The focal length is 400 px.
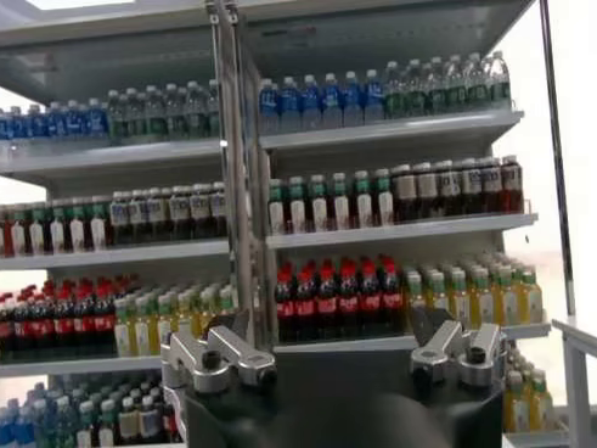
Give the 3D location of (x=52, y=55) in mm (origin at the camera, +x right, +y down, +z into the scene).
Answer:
(-880, -604, 1496)

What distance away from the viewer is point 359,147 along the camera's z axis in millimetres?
1501

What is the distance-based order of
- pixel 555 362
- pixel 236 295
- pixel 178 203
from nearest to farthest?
pixel 236 295 → pixel 178 203 → pixel 555 362

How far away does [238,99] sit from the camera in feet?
4.043

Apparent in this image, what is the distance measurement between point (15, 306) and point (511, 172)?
1751 millimetres

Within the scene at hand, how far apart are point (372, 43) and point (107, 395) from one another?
5.303ft

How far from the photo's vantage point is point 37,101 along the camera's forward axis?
1789 millimetres

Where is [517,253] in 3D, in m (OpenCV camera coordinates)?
(0.888, 0.121, 1.579)

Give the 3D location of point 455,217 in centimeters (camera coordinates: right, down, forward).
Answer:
(52.3, -2.2, 131.3)

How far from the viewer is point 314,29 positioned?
4.694 feet

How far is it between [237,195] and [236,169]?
77 mm

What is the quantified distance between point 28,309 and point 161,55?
0.988 m

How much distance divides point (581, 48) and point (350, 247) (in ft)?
4.596

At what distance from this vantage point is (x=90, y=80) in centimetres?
166.4

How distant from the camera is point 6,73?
1.565 meters

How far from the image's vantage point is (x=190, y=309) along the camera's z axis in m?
1.361

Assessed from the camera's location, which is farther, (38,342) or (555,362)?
(555,362)

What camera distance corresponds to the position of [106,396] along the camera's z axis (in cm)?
147.3

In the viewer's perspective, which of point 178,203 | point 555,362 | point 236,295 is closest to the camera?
point 236,295

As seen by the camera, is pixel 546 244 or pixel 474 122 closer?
pixel 474 122

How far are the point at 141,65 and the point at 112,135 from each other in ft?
1.009

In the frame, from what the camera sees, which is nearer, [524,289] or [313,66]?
[524,289]

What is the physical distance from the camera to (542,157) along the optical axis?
170.3cm
